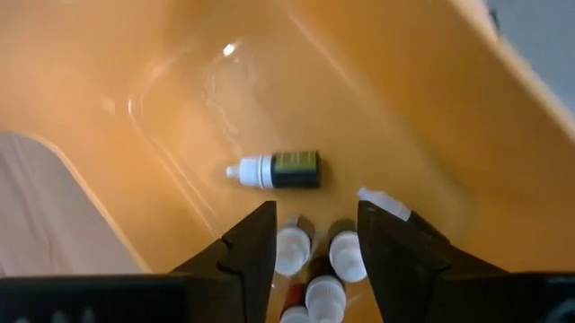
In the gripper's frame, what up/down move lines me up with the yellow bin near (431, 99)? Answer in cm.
up by 3.9
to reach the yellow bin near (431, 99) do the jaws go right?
Yes
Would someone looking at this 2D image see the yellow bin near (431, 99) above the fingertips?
Yes
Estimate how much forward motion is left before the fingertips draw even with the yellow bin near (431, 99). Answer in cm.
2.0
